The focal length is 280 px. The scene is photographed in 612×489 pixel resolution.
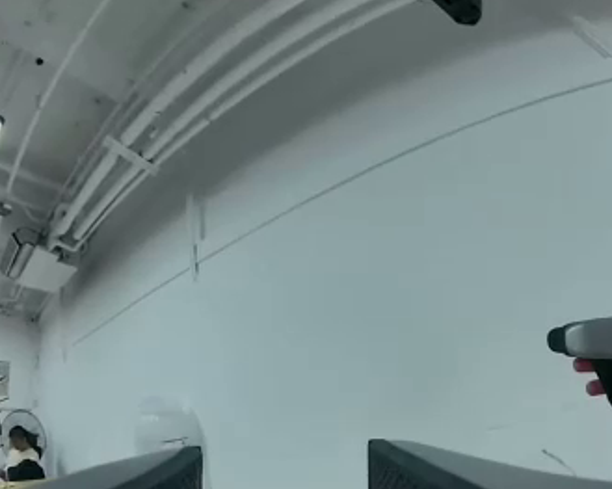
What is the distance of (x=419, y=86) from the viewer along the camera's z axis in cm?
133.9

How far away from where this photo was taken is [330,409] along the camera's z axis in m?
0.92

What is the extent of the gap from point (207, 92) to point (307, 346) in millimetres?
1345

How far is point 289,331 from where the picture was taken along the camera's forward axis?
114.4 centimetres

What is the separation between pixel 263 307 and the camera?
126.3 cm

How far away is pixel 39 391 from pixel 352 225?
15.919 ft

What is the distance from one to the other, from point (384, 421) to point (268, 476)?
0.57 m

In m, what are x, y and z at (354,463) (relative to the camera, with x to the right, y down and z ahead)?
(0.189, 0.757, 0.785)

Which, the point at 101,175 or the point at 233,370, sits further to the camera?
the point at 101,175

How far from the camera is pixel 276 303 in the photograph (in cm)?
123.6

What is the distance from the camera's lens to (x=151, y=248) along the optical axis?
80.26 inches

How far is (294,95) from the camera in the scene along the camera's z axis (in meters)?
1.81

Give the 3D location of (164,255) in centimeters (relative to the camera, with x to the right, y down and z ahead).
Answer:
(-101.4, 4.9, 189.1)

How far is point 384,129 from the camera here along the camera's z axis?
133.4cm

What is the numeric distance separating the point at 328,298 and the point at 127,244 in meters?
2.12

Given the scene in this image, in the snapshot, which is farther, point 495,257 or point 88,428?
point 88,428

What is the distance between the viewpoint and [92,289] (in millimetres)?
2489

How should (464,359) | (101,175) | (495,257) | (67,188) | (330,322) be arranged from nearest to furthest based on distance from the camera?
(464,359) → (495,257) → (330,322) → (101,175) → (67,188)

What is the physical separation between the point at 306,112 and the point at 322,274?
1047mm

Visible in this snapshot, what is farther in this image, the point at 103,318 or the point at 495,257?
the point at 103,318

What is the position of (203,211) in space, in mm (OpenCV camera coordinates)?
(-672, -240, 1823)

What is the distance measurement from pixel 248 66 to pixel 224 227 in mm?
869

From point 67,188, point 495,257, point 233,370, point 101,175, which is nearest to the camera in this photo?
point 495,257
